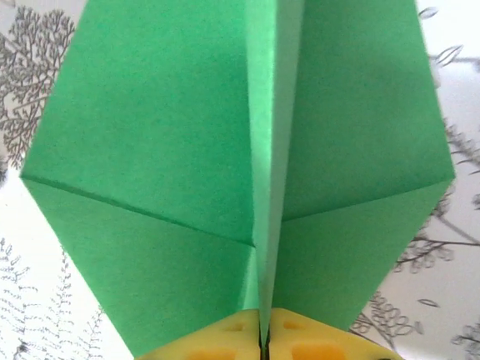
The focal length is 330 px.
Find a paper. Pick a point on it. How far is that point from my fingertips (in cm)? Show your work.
Where the fingertips would meet: pixel (264, 323), depth ≈ 9.3 cm
Paper: pixel (201, 118), depth ≈ 9.3 cm
Ahead = object depth - fingertip depth = 9.3 - 9.3 = 0.0 cm
Right of the fingertips ≈ -1.8 cm
Down from the fingertips ≈ -5.9 cm
Distance = √(ahead² + right² + down²) = √(0.0² + (-1.8)² + (-5.9)²) = 6.2 cm
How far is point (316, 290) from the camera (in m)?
0.096
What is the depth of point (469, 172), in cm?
8.5
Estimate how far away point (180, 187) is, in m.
0.095
